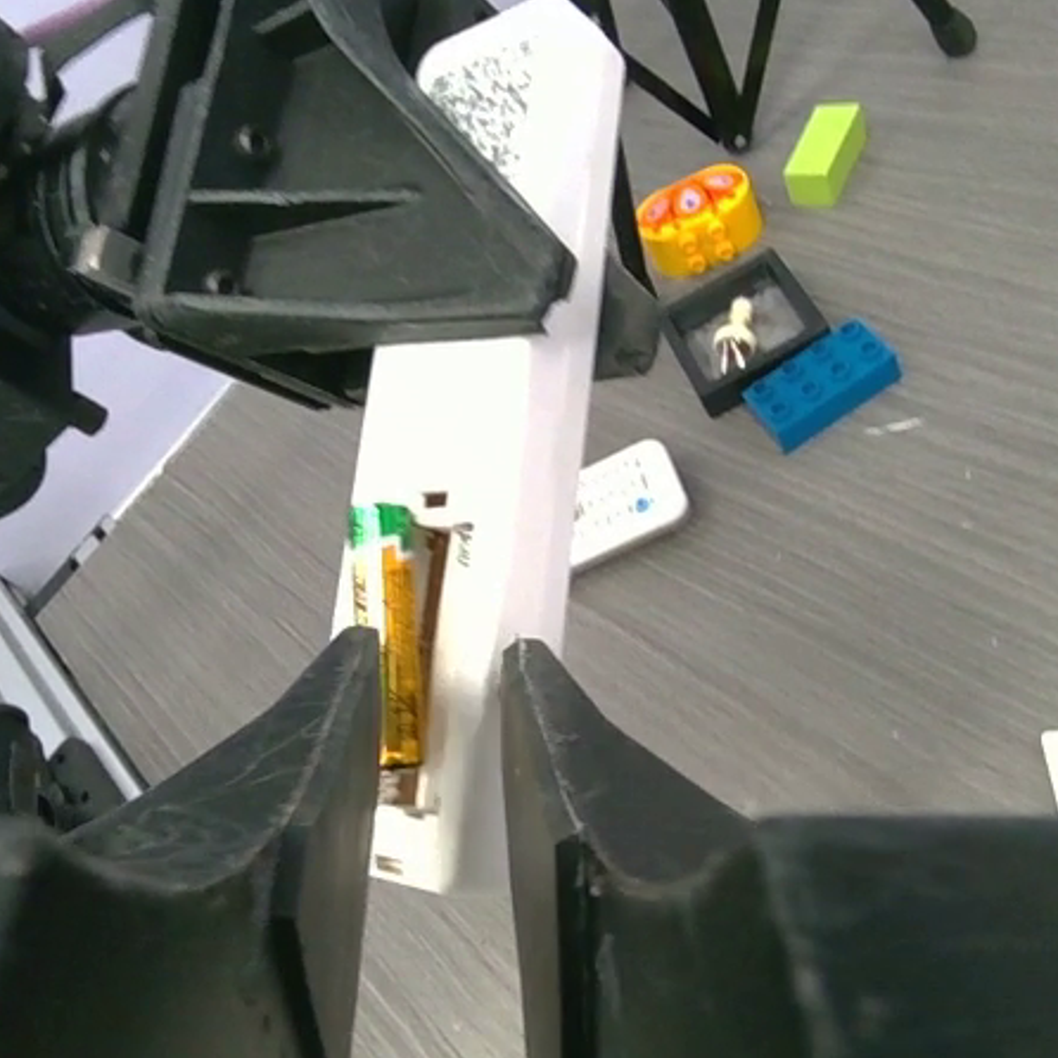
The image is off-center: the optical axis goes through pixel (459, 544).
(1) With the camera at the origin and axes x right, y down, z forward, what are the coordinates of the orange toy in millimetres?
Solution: 129, -176, 551
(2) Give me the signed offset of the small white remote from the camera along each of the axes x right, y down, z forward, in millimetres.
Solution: 81, -20, 490
